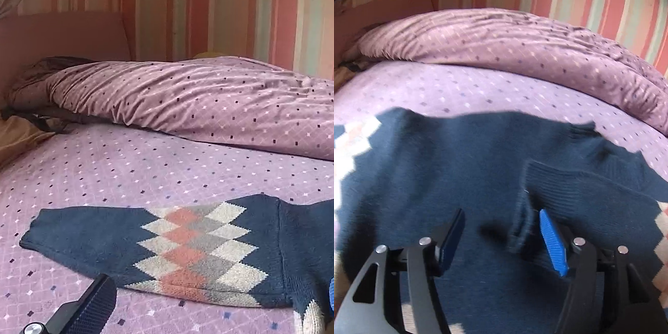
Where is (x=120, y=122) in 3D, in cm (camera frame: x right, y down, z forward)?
(-14.9, -13.9, 80.1)

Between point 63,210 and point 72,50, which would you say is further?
point 72,50

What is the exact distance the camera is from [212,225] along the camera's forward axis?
14.06 inches

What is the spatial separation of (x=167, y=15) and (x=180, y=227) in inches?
62.36

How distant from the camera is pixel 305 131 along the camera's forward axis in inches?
21.49

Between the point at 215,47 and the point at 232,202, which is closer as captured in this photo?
the point at 232,202

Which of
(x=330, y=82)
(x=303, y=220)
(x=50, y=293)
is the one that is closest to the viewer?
(x=50, y=293)

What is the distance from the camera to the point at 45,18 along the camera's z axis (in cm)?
114.5

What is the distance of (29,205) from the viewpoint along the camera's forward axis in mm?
468

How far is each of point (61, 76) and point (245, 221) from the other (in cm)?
84.7

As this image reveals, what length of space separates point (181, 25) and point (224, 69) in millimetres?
1009

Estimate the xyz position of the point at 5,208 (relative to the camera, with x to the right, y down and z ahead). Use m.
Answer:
(-0.346, 0.070, 0.467)

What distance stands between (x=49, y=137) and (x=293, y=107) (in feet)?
2.48

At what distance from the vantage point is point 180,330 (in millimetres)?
225

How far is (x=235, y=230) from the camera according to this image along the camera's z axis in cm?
33.7

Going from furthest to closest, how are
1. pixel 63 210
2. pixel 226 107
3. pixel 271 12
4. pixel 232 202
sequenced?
pixel 271 12, pixel 226 107, pixel 63 210, pixel 232 202

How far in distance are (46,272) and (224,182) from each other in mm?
343

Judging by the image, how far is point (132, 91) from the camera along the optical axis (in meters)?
0.73

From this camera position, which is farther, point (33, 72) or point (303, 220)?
point (33, 72)

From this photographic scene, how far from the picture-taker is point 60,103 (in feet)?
2.86

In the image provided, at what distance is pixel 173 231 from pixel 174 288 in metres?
0.10

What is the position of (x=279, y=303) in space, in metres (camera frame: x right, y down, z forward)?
(0.113, 0.143, 0.226)

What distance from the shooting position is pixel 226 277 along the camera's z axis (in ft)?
0.88
